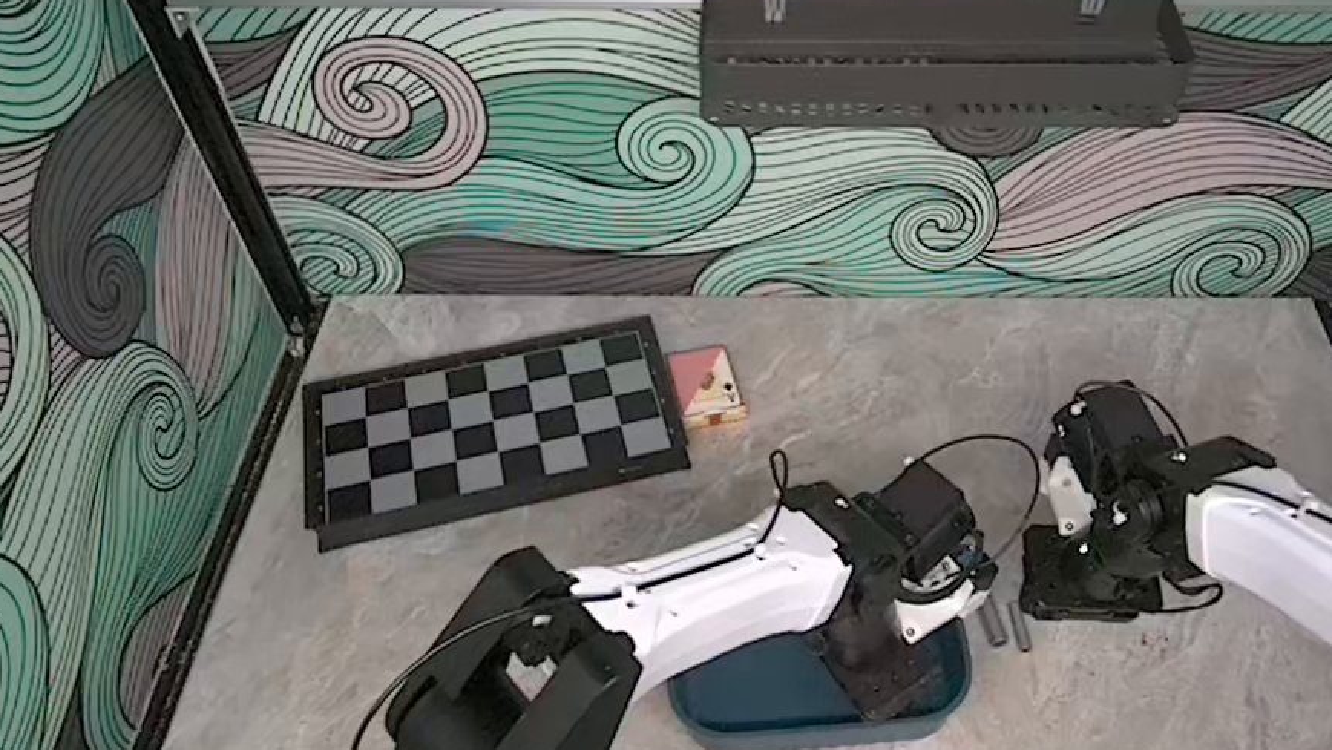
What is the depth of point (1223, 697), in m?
0.94
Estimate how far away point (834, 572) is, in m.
0.64
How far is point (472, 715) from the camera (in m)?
0.53
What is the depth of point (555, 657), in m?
0.55
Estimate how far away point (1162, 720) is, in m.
0.93
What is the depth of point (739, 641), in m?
0.61
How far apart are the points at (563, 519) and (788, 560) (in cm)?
47.9
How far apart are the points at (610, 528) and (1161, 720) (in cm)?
51.6
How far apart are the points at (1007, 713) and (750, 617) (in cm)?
41.6
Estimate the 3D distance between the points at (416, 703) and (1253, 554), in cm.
44.9
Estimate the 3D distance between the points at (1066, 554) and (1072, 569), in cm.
1.5
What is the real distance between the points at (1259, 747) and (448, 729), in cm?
68.6
